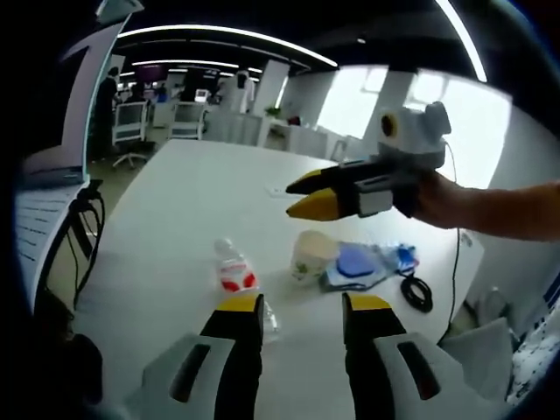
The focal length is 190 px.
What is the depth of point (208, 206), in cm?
42.1
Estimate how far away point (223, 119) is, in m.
1.288
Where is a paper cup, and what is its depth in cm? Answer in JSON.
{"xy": [316, 249], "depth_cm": 28.3}
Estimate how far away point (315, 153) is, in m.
1.763
